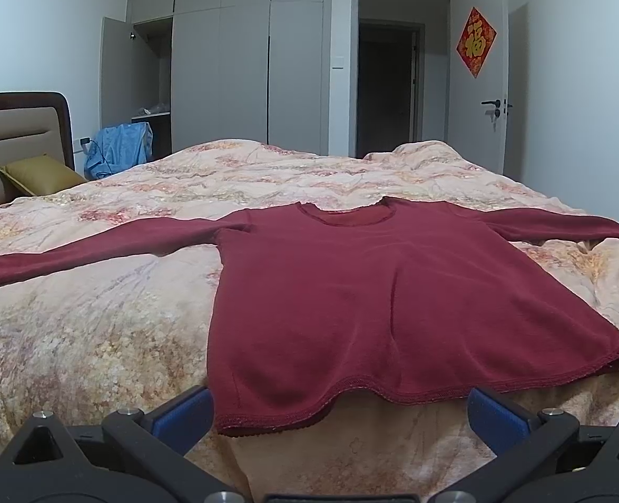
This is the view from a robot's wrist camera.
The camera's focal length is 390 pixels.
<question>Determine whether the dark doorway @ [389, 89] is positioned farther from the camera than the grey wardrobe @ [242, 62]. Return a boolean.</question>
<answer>true</answer>
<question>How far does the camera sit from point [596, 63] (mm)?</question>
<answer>1633 mm</answer>
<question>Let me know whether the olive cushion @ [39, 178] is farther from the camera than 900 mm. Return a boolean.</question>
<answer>true</answer>
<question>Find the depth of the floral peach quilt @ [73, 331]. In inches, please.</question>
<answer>13.2 in</answer>
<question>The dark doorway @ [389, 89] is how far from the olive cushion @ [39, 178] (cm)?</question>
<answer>398.0 cm</answer>
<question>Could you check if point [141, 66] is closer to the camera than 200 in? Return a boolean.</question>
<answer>true</answer>
